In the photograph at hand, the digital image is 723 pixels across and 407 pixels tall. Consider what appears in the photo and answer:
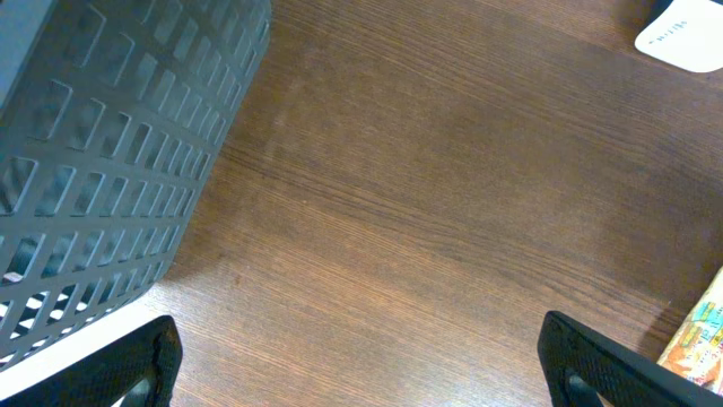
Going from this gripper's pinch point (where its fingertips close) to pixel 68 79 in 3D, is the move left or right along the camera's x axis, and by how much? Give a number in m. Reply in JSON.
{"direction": "left", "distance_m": 0.124}

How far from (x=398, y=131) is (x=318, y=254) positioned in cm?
15.7

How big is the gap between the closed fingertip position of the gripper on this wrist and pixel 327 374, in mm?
318

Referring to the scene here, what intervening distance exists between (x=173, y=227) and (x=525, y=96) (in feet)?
1.261

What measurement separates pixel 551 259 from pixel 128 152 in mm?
388

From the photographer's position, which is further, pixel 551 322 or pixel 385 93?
pixel 385 93

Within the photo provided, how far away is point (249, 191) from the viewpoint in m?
0.392

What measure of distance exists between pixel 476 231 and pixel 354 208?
5.15 inches

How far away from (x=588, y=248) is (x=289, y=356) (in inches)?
13.08

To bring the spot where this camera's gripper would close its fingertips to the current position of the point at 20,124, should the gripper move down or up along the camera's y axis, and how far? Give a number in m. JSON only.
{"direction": "up", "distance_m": 0.065}

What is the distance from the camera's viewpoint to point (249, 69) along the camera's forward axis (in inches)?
14.31

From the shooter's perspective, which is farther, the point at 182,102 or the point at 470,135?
the point at 470,135

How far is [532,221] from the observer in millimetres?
386

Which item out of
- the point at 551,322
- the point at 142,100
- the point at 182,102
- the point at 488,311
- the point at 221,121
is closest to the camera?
the point at 551,322

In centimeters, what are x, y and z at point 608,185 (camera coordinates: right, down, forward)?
(26.3, -2.0, 38.8)

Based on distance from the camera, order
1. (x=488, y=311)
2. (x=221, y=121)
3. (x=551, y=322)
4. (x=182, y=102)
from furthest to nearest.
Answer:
(x=488, y=311), (x=221, y=121), (x=182, y=102), (x=551, y=322)

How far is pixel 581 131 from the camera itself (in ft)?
1.289

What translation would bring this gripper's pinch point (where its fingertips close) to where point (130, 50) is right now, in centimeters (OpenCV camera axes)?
(-11.6, -11.2, 8.9)

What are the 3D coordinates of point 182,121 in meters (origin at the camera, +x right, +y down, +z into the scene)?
(-0.134, -0.062, 0.273)

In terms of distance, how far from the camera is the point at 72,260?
214mm

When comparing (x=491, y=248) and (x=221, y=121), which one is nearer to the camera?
(x=221, y=121)

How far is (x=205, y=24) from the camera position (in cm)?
24.3

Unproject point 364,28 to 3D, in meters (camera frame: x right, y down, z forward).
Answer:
(0.003, -0.194, 0.405)

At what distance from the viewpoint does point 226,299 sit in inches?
15.11

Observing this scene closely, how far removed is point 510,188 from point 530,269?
0.088 meters

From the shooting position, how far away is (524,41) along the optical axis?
40.2 centimetres

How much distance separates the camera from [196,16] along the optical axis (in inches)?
8.98
